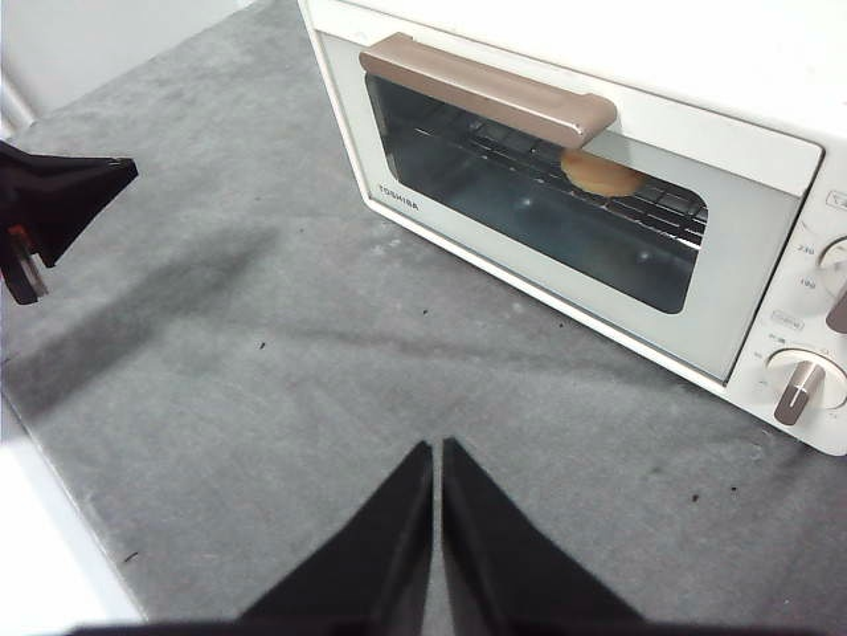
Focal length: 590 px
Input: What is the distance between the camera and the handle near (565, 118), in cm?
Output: Seen from the camera, the handle near (565, 118) lies at a depth of 25.1 cm.
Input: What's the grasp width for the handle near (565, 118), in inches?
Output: The handle near (565, 118) is roughly 0.9 in across.
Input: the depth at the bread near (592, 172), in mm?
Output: The estimated depth of the bread near (592, 172) from the camera is 309 mm.
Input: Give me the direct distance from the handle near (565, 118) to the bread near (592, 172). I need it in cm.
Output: The direct distance between the handle near (565, 118) and the bread near (592, 172) works out to 6.5 cm.
